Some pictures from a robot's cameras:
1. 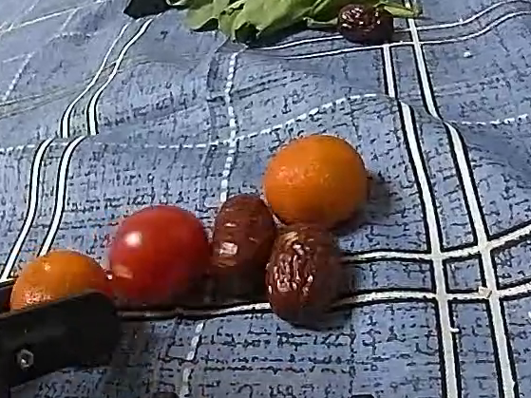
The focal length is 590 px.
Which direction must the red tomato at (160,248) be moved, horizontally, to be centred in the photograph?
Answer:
Right.
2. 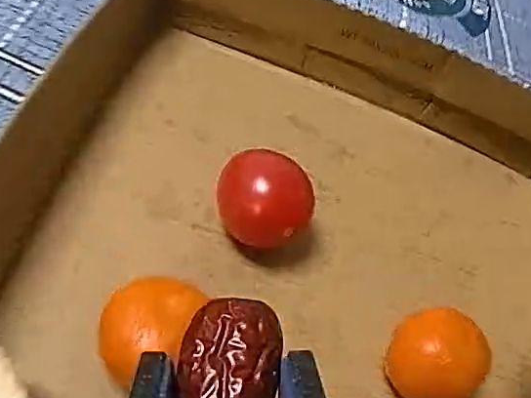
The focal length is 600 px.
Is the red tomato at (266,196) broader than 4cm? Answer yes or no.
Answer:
No.
